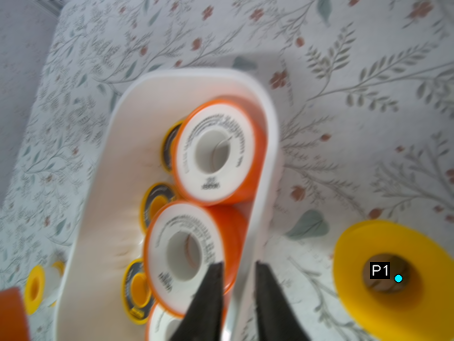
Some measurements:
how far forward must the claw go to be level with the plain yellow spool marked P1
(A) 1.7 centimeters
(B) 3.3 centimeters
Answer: A
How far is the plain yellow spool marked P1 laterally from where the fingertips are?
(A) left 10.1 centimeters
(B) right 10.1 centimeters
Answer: B
